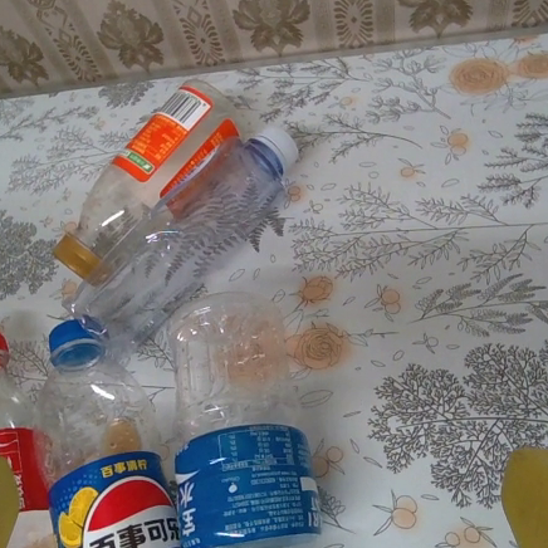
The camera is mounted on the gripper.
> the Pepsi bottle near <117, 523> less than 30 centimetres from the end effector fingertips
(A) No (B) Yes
(B)
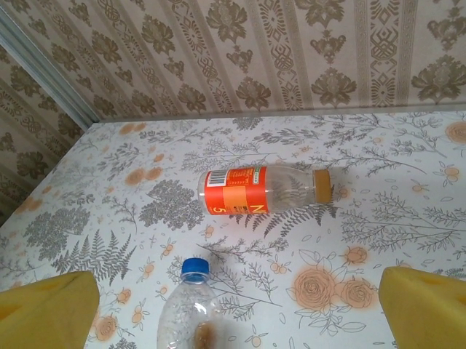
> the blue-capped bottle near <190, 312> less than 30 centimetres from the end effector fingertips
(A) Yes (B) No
(A)
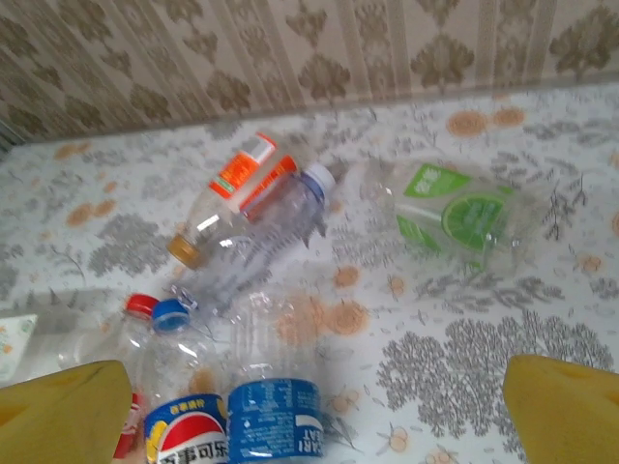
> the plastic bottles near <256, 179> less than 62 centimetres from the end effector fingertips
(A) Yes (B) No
(A)
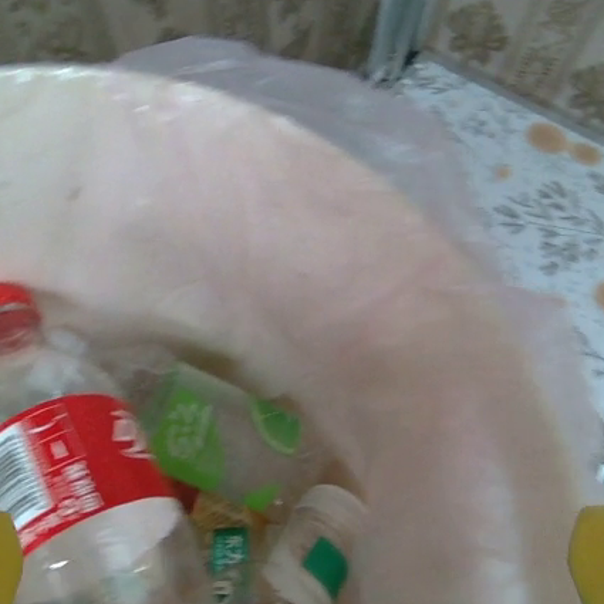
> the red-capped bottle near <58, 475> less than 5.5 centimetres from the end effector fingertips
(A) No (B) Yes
(A)
